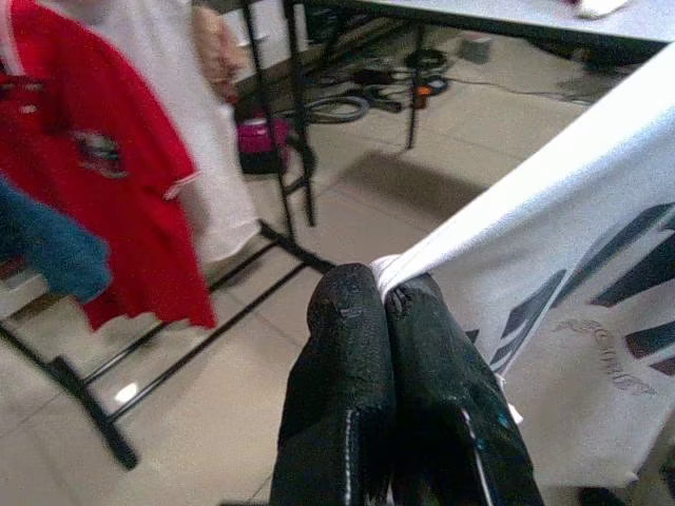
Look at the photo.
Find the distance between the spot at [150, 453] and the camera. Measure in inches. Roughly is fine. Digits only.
35
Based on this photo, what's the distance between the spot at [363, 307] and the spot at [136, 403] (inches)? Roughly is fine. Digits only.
42
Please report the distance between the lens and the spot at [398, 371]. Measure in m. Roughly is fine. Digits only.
0.07
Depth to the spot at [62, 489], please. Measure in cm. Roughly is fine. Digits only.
87
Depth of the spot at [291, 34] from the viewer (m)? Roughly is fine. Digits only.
0.96
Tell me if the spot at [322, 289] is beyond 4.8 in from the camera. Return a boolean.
false
